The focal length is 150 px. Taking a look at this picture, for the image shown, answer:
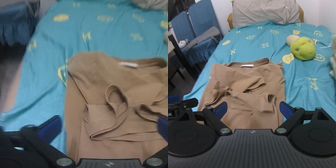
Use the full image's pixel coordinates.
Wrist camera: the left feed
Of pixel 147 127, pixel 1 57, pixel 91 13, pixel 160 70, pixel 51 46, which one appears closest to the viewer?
pixel 147 127

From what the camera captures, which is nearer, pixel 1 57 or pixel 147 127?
pixel 147 127

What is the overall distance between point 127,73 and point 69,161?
0.27 m

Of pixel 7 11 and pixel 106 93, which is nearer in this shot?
pixel 106 93

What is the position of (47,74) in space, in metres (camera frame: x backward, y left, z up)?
(-0.368, 0.090, 0.022)

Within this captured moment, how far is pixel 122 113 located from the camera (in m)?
0.25

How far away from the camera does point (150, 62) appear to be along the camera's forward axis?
39.5 cm

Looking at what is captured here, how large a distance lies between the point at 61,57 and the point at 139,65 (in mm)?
214

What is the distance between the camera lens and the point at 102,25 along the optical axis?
578 mm

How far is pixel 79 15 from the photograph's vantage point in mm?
643

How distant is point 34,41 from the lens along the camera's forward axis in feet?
1.65

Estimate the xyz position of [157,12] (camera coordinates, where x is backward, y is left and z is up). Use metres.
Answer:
(-0.802, -0.440, 0.449)

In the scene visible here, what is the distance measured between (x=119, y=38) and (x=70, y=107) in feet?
1.12

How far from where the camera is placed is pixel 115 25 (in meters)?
0.59

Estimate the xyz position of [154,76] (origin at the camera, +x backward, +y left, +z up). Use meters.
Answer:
(-0.348, -0.170, 0.018)

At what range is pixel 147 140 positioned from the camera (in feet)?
0.76

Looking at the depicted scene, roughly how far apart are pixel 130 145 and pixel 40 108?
0.603ft

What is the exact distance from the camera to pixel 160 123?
0.12 m

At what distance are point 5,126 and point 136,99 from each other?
0.885 ft

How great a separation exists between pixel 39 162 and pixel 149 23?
0.77 m

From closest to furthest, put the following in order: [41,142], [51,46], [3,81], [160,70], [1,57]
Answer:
[41,142] → [160,70] → [51,46] → [3,81] → [1,57]

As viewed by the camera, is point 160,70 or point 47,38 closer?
point 160,70

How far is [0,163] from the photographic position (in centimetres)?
5.6
